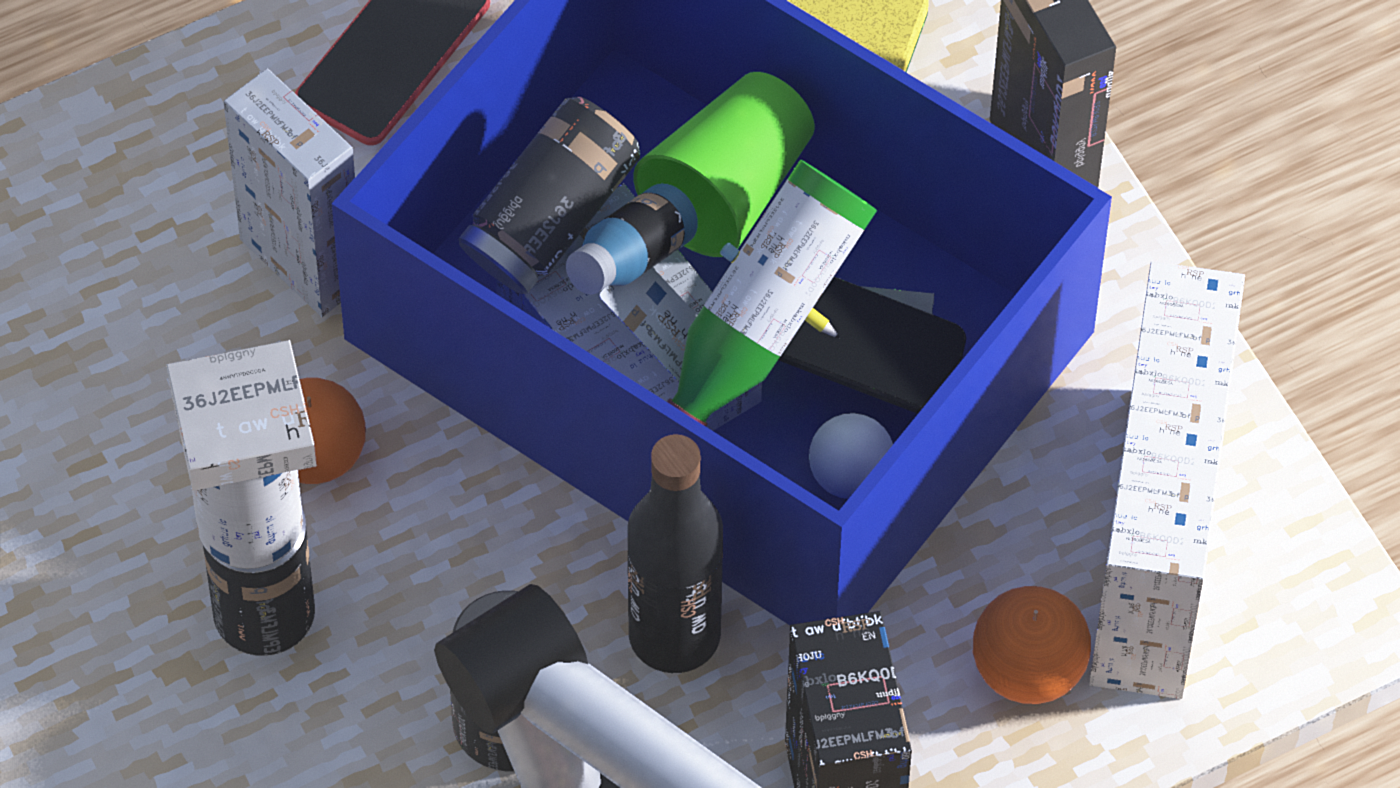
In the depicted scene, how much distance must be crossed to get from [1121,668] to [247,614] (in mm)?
558

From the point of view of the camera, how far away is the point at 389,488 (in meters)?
3.705

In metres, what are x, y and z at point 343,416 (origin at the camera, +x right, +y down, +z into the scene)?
(-0.231, 0.015, 3.664)

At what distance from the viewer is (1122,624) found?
11.669 feet

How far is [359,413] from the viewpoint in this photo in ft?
12.070

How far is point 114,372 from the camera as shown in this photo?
3748 millimetres

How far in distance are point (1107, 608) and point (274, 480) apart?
53.0 cm

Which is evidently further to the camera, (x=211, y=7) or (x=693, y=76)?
(x=211, y=7)

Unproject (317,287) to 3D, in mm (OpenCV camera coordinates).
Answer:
(-253, -70, 3738)

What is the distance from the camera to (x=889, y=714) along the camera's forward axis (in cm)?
344.1

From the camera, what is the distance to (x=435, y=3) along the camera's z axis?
3888mm

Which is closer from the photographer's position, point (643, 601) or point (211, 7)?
point (643, 601)

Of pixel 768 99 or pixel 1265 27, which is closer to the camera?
pixel 768 99

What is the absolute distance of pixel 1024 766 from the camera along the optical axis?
11.830ft

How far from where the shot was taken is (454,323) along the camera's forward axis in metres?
3.633

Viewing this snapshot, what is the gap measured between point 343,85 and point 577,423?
361mm

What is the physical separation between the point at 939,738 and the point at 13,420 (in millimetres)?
649

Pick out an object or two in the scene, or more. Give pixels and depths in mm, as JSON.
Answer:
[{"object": "box", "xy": [288, 185], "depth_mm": 3657}, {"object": "bottle", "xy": [675, 564], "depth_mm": 3515}]
